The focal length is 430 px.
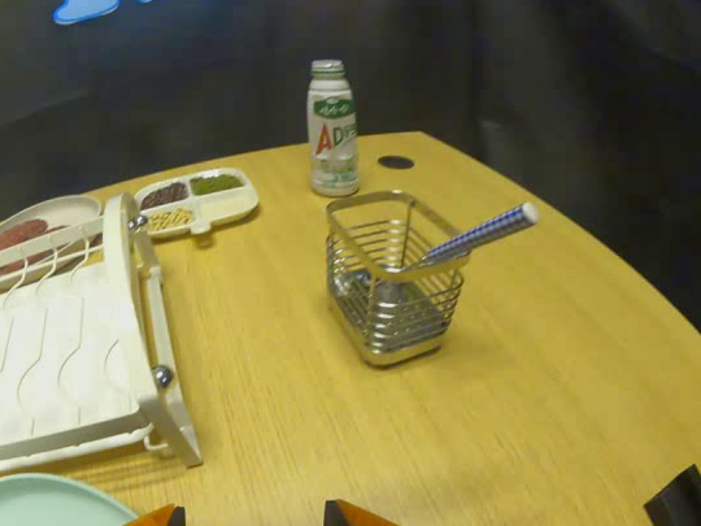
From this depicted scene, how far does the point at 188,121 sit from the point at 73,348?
59.9cm

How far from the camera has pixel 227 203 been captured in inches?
20.04

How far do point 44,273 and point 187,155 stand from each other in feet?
1.516

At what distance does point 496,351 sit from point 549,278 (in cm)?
14.4

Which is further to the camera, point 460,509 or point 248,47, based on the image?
point 248,47

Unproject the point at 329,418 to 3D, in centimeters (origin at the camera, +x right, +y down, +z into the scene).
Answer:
(-1.1, 10.9, 24.5)

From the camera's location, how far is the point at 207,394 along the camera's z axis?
26.1 cm

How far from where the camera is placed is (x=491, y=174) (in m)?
0.663

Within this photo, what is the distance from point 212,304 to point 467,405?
0.230 metres

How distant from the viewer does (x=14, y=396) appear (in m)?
0.234

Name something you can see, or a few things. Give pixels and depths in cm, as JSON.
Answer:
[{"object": "basket", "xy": [393, 277], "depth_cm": 23.9}]

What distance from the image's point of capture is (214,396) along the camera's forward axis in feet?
0.851

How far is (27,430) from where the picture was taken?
0.688ft

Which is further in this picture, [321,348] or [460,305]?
[460,305]

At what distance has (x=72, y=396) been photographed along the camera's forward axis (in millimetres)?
240

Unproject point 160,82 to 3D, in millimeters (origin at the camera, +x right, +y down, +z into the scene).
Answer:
(-313, -399, 661)

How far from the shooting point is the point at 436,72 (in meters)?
0.910

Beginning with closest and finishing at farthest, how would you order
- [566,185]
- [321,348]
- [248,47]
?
[321,348]
[248,47]
[566,185]
